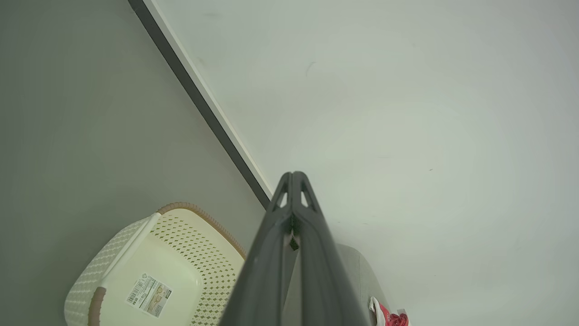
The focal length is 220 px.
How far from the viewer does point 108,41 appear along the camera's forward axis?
1.537 feet

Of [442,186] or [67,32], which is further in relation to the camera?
[442,186]

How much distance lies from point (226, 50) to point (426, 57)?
489mm

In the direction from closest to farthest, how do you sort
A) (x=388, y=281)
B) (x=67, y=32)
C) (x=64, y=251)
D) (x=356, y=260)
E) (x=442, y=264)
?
(x=64, y=251), (x=67, y=32), (x=356, y=260), (x=442, y=264), (x=388, y=281)

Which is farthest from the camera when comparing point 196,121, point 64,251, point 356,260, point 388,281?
point 388,281

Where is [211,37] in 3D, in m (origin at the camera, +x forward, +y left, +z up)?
(0.551, 0.198, 0.345)

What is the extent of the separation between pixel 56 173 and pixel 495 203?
1.118m

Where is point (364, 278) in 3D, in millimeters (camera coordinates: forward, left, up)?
(693, -239, -336)

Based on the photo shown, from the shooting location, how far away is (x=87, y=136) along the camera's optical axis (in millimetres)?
403

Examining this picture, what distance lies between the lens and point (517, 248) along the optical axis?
770 millimetres

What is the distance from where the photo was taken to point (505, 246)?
0.775 meters

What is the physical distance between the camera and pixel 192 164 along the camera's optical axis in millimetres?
615

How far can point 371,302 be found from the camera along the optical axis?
0.637 m

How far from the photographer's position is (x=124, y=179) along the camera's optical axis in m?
0.448

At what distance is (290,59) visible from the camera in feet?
1.811

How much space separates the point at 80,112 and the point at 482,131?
92.9cm

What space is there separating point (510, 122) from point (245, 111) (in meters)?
0.713

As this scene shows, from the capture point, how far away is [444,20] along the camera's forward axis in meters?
0.451

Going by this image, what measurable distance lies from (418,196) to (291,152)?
445 mm

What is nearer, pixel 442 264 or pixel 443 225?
pixel 443 225

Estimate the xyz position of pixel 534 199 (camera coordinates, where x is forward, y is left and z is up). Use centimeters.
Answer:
(65.3, -77.5, -8.5)

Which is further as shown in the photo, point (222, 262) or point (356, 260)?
point (356, 260)

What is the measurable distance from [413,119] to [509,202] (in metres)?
0.450
